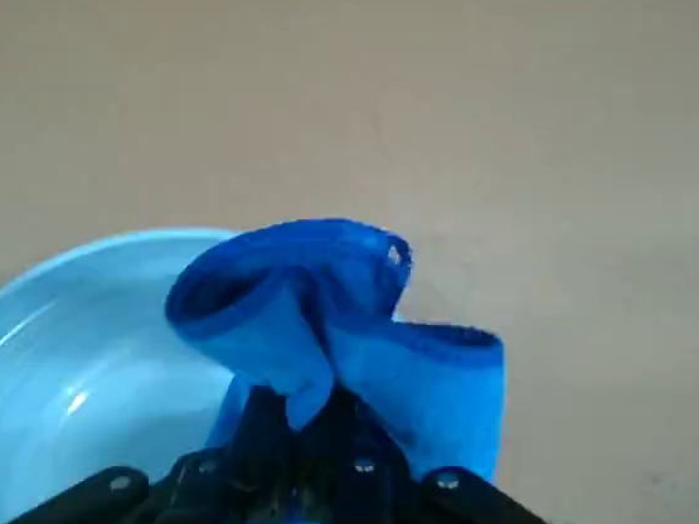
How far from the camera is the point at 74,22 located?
0.623 ft

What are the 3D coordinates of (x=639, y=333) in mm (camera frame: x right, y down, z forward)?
(116, 29, 198)

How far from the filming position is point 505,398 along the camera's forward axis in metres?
0.192

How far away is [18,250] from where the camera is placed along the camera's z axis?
0.181 meters

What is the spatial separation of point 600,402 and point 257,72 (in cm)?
18.9

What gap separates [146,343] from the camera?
0.176m

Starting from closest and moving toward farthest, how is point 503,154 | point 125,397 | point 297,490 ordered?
point 297,490 < point 125,397 < point 503,154

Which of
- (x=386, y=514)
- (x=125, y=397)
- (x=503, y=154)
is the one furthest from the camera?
(x=503, y=154)

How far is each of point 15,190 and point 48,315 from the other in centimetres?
5.5

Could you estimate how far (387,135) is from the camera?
19.6cm

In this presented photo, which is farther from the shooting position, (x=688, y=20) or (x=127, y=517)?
(x=688, y=20)

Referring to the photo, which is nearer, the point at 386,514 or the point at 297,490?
the point at 386,514

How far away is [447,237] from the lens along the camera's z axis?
19.5 cm

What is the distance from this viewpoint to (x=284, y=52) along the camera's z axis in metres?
0.196

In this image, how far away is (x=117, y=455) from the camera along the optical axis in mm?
174

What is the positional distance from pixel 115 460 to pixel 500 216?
174mm

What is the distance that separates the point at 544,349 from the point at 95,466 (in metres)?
0.175

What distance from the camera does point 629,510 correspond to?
0.630 feet

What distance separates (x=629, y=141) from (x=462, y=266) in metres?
0.089

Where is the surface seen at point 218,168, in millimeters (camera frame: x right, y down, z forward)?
(-52, -37, 190)

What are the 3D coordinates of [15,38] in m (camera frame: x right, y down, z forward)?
(-0.133, -0.089, 0.187)

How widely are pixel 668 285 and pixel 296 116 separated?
0.542ft

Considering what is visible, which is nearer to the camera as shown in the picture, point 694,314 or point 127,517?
point 127,517
